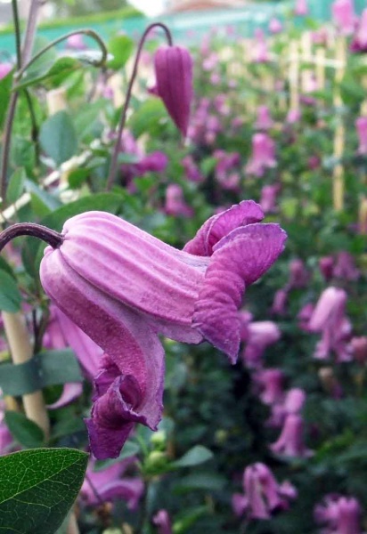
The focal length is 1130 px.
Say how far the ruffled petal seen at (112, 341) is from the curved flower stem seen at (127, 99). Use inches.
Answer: ~3.8 inches
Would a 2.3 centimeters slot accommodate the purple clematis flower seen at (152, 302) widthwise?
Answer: Nope
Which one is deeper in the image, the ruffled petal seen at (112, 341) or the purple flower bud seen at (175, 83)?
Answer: That's the purple flower bud.
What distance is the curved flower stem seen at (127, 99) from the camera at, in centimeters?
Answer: 28.3 centimeters from the camera.
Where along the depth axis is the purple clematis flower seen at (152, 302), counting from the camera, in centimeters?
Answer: I'd estimate 20.3 centimeters.
